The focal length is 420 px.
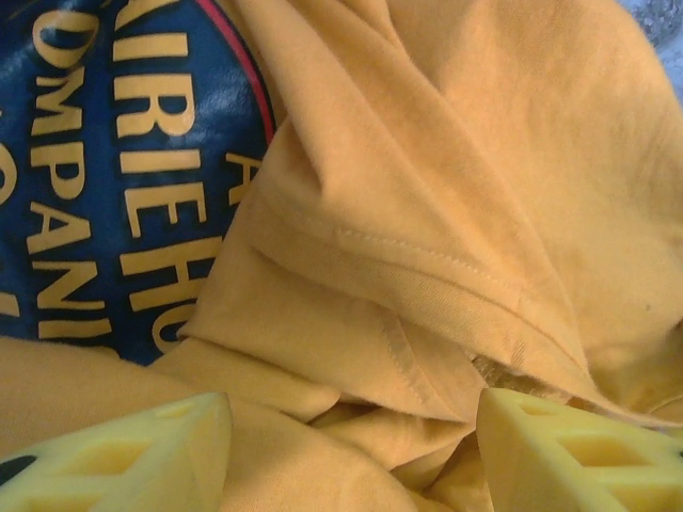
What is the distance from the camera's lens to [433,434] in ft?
0.515

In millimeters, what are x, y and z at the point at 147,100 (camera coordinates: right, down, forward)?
(-58, -45, 120)

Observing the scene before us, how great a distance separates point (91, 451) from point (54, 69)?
4.49 inches

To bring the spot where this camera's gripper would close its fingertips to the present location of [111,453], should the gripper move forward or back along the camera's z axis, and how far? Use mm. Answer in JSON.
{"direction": "back", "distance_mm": 22}

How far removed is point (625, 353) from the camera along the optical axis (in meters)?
0.163

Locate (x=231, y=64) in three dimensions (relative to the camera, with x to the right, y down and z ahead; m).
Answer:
(-0.033, -0.055, 0.119)

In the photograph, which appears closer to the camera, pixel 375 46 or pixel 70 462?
pixel 70 462

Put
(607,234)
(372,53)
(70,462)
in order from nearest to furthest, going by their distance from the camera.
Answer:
(70,462) → (372,53) → (607,234)

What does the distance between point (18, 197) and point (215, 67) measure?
0.072m

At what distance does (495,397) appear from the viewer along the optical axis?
3.28 inches

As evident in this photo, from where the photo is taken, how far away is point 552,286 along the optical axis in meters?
0.129

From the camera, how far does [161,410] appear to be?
0.080 metres

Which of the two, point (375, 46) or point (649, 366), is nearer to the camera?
point (375, 46)

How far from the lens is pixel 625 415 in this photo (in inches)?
5.55

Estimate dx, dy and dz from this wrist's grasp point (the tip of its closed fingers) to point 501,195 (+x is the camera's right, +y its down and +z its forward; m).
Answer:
(0.042, -0.052, 0.024)

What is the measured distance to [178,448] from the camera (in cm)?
6.7

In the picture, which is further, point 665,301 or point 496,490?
point 665,301

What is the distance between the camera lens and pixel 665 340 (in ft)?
0.544

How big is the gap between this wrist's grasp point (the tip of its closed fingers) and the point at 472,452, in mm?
113

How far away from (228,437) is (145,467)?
34 millimetres

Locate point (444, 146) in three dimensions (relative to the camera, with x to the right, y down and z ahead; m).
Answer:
(0.026, -0.030, 0.113)

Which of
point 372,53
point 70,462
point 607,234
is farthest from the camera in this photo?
point 607,234

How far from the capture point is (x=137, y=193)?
0.125 m

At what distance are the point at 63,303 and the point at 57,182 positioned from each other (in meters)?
0.038

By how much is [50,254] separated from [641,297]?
8.15 inches

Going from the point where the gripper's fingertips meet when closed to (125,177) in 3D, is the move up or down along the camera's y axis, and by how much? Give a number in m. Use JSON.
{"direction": "up", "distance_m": 0.059}

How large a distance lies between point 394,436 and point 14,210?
0.144 m
